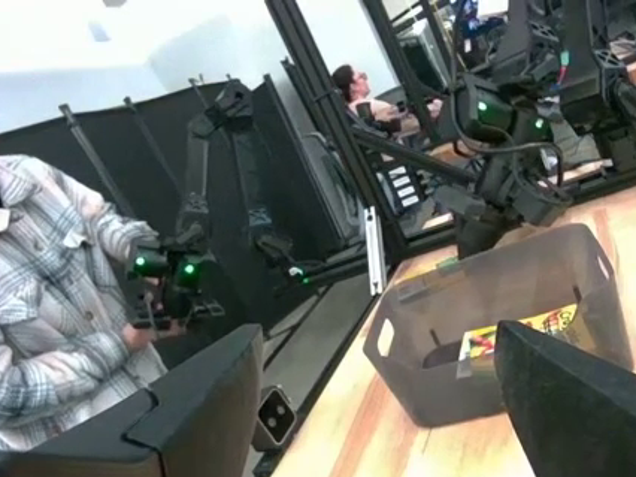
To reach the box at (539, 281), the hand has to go right.
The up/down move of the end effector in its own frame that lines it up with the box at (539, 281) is 10.7 centimetres down.
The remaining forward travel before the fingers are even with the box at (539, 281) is 31.1 centimetres.
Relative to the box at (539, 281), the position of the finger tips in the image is lower.
